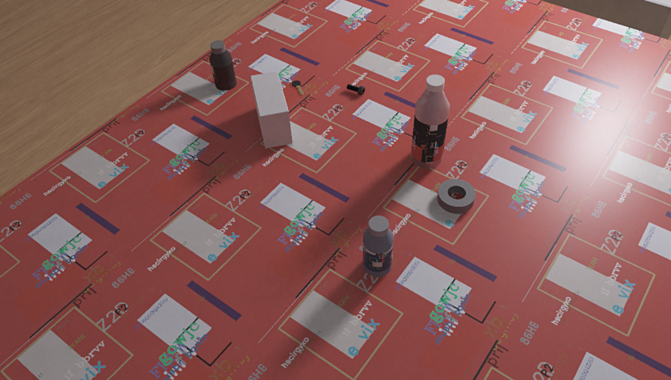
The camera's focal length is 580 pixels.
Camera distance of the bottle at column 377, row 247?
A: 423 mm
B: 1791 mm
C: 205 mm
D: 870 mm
D
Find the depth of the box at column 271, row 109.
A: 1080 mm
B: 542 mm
A
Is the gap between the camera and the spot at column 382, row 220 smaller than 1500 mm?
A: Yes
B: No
A
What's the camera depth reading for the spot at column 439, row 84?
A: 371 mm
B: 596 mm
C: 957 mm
C
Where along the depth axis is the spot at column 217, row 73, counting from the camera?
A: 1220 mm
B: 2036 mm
A
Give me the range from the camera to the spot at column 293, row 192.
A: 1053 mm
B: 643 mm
A
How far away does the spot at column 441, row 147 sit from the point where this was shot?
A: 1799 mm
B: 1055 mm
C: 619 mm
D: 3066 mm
B
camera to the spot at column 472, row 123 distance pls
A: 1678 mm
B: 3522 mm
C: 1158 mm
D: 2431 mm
C
